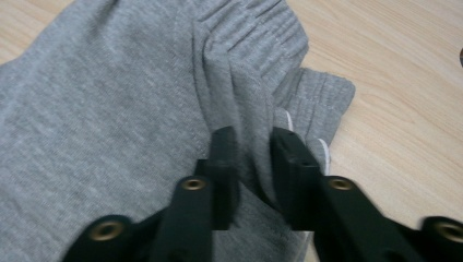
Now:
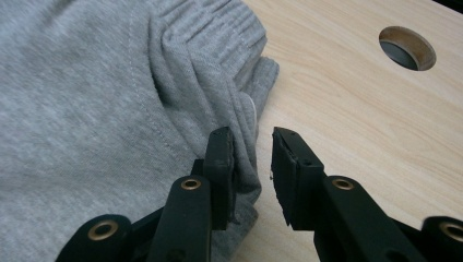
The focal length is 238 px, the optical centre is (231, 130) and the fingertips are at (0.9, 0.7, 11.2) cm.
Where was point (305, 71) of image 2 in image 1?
[375, 92]
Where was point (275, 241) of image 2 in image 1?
out of view
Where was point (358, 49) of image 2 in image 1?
[435, 69]
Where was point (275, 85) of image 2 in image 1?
[347, 109]
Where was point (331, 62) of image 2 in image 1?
[404, 83]
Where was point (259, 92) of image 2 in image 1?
[334, 118]
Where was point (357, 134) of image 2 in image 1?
[434, 168]
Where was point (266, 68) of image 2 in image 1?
[344, 91]
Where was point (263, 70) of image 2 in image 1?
[341, 93]
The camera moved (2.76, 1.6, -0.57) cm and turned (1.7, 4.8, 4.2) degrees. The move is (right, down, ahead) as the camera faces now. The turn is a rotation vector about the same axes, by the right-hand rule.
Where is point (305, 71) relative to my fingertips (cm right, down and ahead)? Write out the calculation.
Same point in image 1: (375, 92)
Lens distortion: small
With the camera's turn undone = (375, 92) rotated by (-1.7, -4.8, -4.2) degrees = (346, 92)
Disparity in x = 346 − 305 = 41 px
Pixels from centre = 346 − 231 = 115 px
Depth = (focal length × move right − pixels from centre × move ahead) ÷ disparity = (238 × 2.76 − 115 × (-0.57)) ÷ 41 = (656.88 − (-65.55)) ÷ 41 = 722.43 ÷ 41 = 17.6 cm
Right of the camera = (x − centre x) × depth ÷ focal length = (305 − 231) × 17.6 ÷ 238 = 5.5 cm
Down from the camera = (y − centre y) × depth ÷ focal length = (71 − 130) × 17.6 ÷ 238 = -4.4 cm
From the fingertips = (right, down, depth) − fingertips = (5.5, -4.4, 17.6) − (0.9, 0.7, 11.2) = (4.6, -5.1, 6.4) cm
Would closing now pinch that exact spot? no
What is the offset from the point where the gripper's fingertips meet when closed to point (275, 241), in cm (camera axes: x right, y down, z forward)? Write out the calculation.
Same point in image 1: out of view, so can't triangulate
Depth by eye ≈ 12.1 cm
Right of the camera = (x − centre x) × depth ÷ focal length = (275 − 231) × 12.1 ÷ 238 = 2.2 cm
Down from the camera = (y − centre y) × depth ÷ focal length = (241 − 130) × 12.1 ÷ 238 = 5.6 cm
From the fingertips = (right, down, depth) − fingertips = (2.2, 5.6, 12.1) − (0.9, 0.7, 11.2) = (1.3, 4.9, 0.9) cm
Would closing now pinch that exact spot? no
